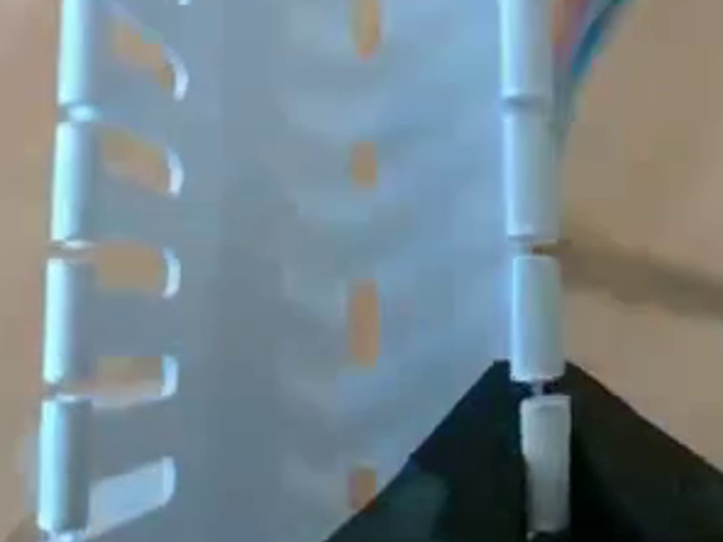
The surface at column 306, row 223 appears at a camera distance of 0.16 m.
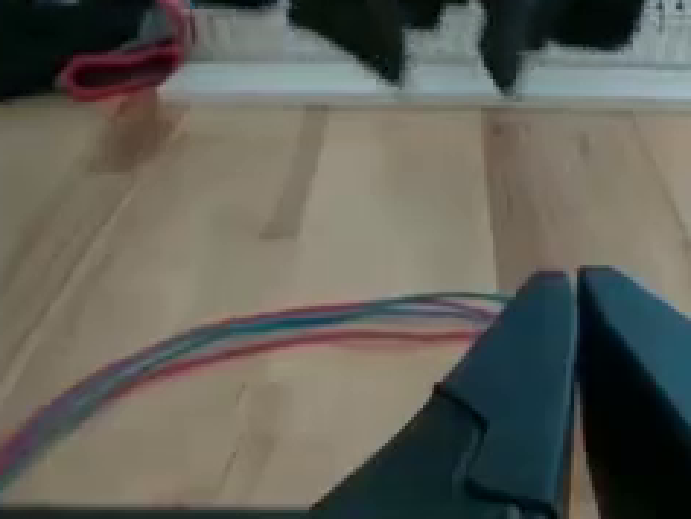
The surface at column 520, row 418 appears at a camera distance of 0.07 m.
